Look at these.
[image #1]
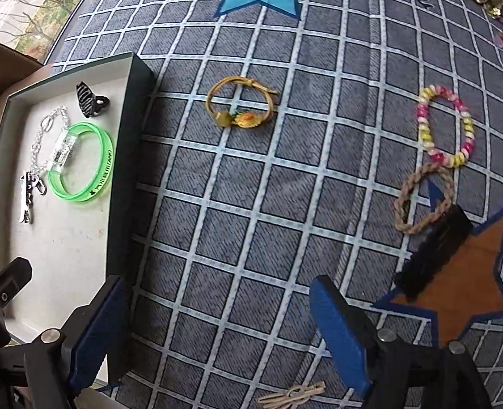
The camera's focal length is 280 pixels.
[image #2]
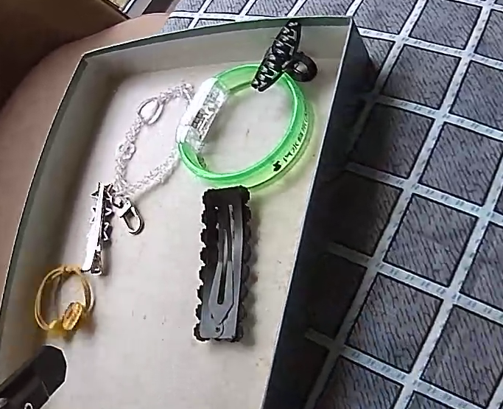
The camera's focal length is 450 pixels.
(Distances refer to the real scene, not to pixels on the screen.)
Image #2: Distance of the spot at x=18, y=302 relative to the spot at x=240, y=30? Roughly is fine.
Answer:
23 cm
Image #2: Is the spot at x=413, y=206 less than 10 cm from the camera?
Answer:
no
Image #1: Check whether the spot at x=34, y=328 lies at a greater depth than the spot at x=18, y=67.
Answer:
no
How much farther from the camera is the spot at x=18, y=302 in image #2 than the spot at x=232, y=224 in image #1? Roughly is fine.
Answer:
8 cm
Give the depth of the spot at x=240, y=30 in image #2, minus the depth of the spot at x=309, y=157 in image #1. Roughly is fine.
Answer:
6 cm
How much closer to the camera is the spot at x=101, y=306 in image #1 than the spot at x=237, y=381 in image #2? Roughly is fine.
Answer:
13 cm
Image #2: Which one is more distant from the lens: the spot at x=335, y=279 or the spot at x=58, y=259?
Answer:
the spot at x=58, y=259
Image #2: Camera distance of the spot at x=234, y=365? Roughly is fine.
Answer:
22 cm
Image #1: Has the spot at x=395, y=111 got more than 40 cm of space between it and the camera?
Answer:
no
